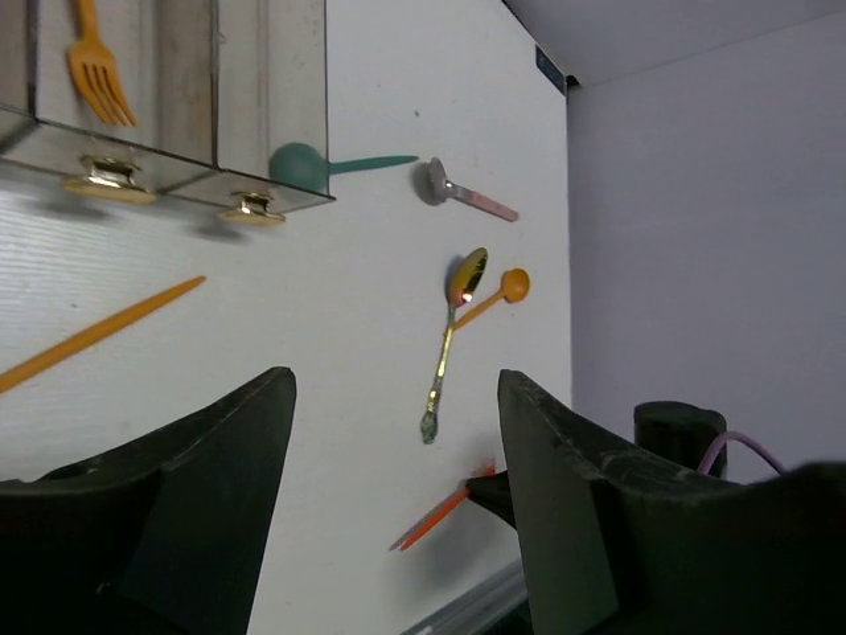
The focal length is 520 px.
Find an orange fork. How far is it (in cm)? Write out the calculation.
Position in the image: (93, 62)
Edge pixels: (71, 74), (115, 59)
Size in pixels = sqrt((115 - 71)^2 + (74 - 59)^2) = 46 px
Actual size ≈ 2.4 cm
Distance = focal length * actual size / size in pixels = 520 * 2.4 / 46 = 27.1 cm
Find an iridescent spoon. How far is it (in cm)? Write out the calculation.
Position in the image: (465, 278)
Edge pixels: (421, 432), (473, 252)
Size in pixels = sqrt((473 - 421)^2 + (432 - 252)^2) = 187 px
Actual size ≈ 18.6 cm
Distance = focal length * actual size / size in pixels = 520 * 18.6 / 187 = 51.7 cm
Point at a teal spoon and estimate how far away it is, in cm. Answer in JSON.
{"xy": [298, 166], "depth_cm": 36.4}
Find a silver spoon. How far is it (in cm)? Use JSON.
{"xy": [444, 191], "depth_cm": 51.5}
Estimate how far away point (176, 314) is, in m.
0.306
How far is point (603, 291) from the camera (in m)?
0.840
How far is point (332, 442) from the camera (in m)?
0.401
